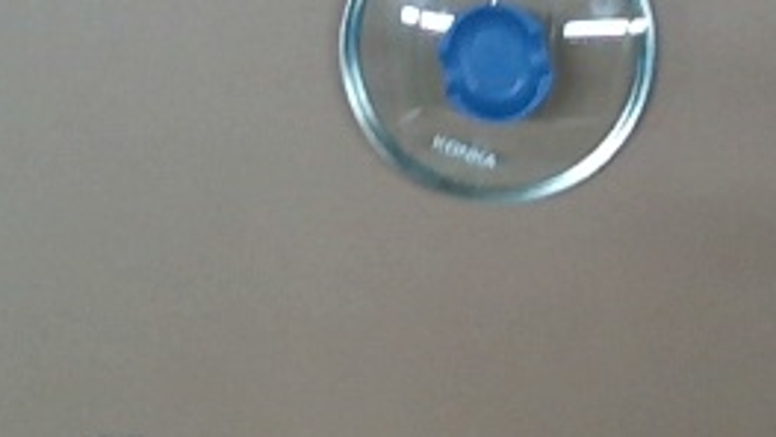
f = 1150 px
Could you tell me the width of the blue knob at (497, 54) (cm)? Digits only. 5.6
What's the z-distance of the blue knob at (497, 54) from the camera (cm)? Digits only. 58.6
